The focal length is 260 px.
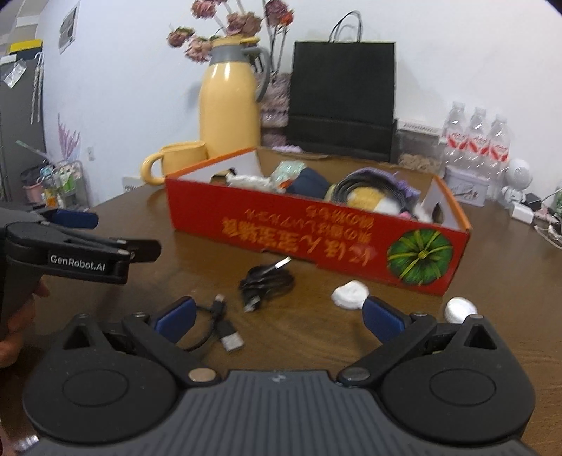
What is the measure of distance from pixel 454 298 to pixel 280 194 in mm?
188

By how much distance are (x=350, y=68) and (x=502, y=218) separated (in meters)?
0.470

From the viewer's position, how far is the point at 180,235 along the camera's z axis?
312 millimetres

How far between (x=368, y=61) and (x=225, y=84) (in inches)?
12.39

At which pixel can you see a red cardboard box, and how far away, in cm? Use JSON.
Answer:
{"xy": [316, 228], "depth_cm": 23.4}

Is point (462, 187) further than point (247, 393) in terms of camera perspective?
Yes

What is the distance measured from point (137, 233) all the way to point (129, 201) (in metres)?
0.150

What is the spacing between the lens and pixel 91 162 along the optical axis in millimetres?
1290

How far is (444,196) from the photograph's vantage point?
0.281 metres

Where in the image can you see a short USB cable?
[225,326]

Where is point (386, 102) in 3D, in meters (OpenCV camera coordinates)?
(0.229, -0.286, 0.483)

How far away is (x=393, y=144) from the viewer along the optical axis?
0.532m

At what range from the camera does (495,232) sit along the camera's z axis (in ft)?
1.132

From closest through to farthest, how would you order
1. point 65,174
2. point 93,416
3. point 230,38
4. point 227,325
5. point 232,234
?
point 93,416, point 227,325, point 232,234, point 230,38, point 65,174

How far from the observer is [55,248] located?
0.104 metres

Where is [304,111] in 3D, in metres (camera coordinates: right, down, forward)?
(0.059, -0.299, 0.583)

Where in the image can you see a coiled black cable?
(269, 281)

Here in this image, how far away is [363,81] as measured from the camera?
19.23 inches

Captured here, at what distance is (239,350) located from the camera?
0.545 feet

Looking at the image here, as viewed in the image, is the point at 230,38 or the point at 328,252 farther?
the point at 230,38
